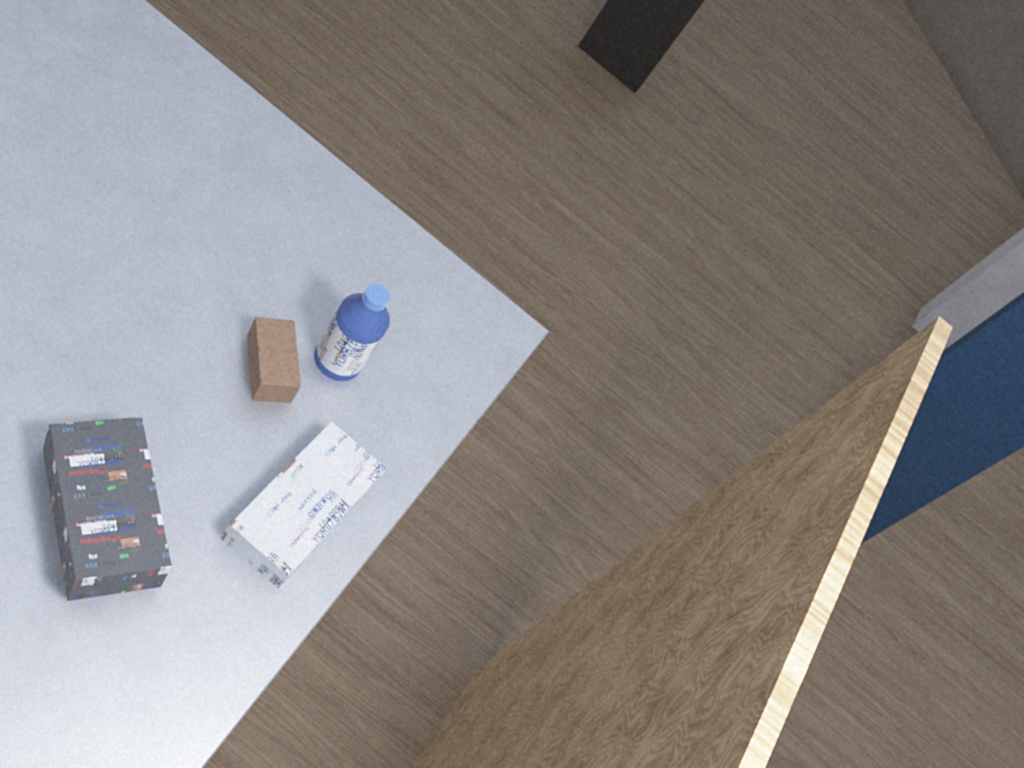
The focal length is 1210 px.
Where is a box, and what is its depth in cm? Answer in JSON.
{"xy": [105, 507], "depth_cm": 124.5}
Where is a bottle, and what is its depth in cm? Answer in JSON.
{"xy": [353, 333], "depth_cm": 142.9}
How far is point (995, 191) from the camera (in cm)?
414.7
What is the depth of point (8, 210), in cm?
143.6
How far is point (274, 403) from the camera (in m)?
1.460
